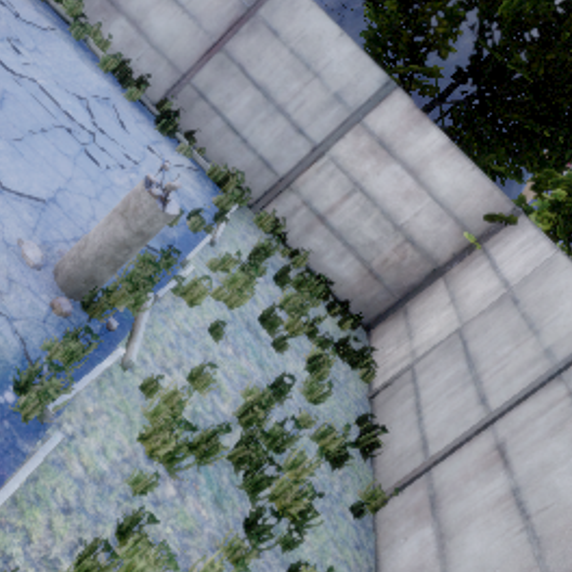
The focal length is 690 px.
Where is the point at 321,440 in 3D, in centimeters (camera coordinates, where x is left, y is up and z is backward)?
(-35, -188, -940)

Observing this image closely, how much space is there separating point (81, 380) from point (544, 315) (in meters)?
6.41

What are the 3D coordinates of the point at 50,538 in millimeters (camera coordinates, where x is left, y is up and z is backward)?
(1646, -1711, -4853)

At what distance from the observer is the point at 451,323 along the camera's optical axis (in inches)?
482

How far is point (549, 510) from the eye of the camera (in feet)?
23.5

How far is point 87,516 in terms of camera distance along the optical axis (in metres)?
5.27

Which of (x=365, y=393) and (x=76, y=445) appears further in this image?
(x=365, y=393)

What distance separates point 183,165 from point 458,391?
5965 millimetres

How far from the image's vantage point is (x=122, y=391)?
261 inches

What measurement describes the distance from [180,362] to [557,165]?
1395cm

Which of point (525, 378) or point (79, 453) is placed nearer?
point (79, 453)

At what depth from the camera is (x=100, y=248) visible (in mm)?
6582

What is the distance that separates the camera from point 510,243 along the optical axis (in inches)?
517

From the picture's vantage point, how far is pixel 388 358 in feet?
42.7

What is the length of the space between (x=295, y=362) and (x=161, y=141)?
4955mm

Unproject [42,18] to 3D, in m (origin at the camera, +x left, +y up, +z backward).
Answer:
(4.55, 5.01, -11.85)

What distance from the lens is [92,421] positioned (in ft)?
19.6

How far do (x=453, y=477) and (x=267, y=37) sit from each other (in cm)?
857

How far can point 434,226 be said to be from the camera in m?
14.1

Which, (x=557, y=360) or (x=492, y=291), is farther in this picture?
(x=492, y=291)

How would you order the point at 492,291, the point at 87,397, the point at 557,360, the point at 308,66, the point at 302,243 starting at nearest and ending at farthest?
the point at 87,397 < the point at 557,360 < the point at 492,291 < the point at 308,66 < the point at 302,243

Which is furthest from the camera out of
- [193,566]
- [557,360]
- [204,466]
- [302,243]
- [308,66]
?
[302,243]

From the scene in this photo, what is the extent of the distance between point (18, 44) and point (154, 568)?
8.28 metres
